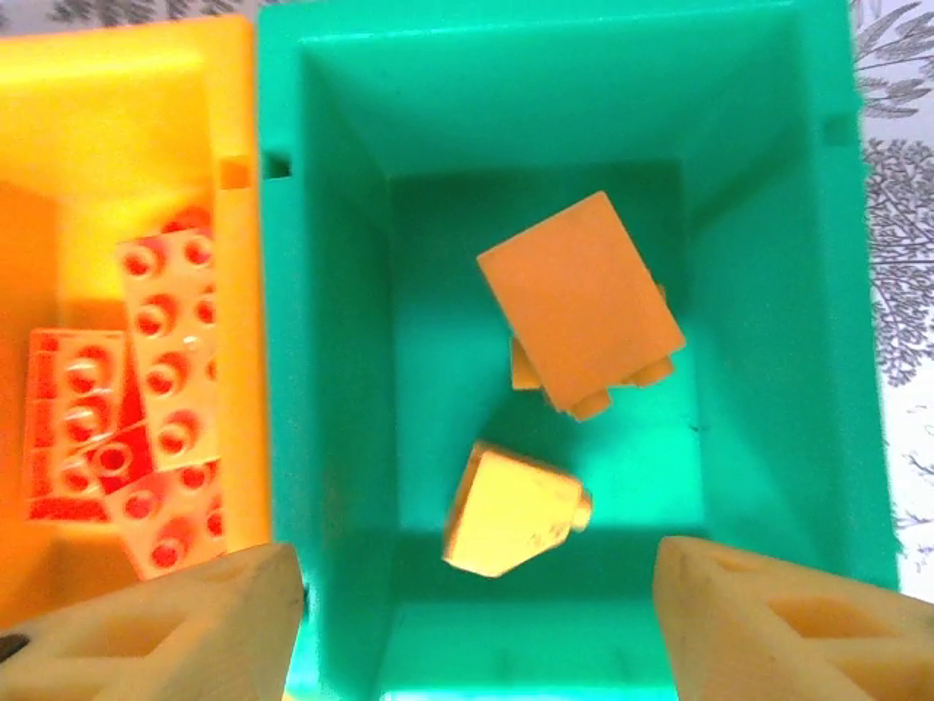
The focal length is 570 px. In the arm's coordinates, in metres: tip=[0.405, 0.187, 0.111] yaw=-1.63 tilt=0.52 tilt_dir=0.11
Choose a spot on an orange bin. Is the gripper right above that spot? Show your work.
Orange bin: pixel (133, 119)
Where the gripper would land: (497, 498)
Offset right in the picture ≈ -0.087 m
Offset up in the picture ≈ 0.098 m
Picture right, in the arm's axes = (cos(yaw), sin(yaw)) = (cos(-1.63), sin(-1.63)) = (-0.059, -0.998)
Picture up, in the arm's axes = (-sin(yaw), cos(yaw)) = (0.998, -0.059)
Move = offset right · picture right + offset up · picture up = -0.087 · (-0.059, -0.998) + 0.098 · (0.998, -0.059) = (0.103, 0.081) m
Target = tip + move = (0.405, 0.187) + (0.103, 0.081) = (0.508, 0.268) m
Distance to move = √(0.103² + 0.081²) = 0.131 m
Lined up (within 0.02 m)? 0.131 ≥ 0.02, so no
